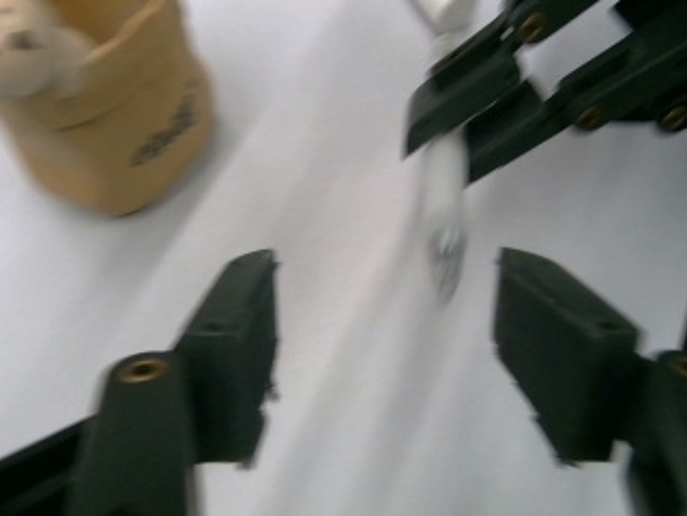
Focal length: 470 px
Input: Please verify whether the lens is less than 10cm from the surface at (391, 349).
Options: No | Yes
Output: No
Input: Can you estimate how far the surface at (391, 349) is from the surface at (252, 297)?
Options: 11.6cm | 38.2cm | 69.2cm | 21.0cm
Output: 11.6cm
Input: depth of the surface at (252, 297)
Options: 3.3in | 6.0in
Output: 3.3in
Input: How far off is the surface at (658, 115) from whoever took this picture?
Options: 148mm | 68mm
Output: 148mm
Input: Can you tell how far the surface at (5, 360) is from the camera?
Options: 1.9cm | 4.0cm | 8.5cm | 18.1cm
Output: 18.1cm
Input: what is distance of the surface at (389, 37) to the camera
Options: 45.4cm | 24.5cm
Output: 24.5cm
